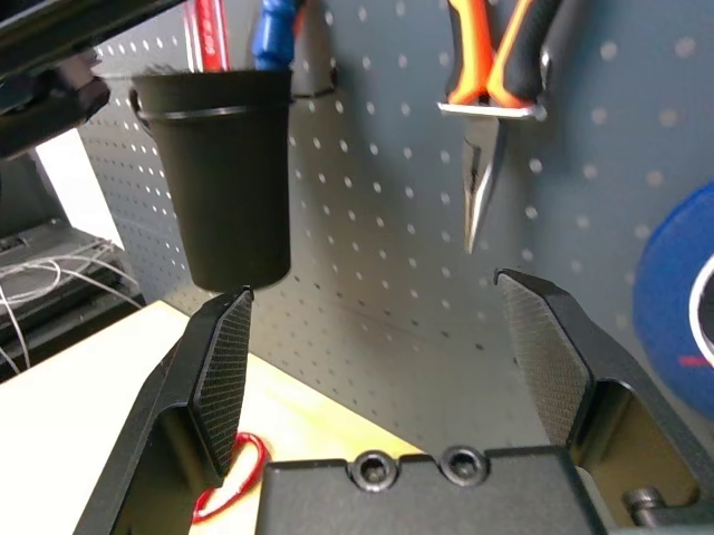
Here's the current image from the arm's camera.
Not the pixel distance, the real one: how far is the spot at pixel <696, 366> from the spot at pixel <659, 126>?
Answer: About 11.2 cm.
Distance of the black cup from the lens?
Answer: About 23.0 cm.
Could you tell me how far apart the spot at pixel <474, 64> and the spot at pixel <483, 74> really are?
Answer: About 0.6 cm.
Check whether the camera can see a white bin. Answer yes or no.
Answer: No.
